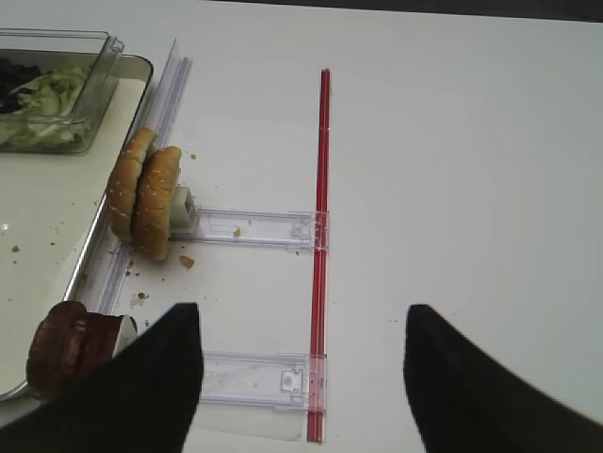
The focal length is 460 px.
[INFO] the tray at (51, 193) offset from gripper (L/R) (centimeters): left 22.5
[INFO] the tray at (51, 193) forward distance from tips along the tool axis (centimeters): 29.7
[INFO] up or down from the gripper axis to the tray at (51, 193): down
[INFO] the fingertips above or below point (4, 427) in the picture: above
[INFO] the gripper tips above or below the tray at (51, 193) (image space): below
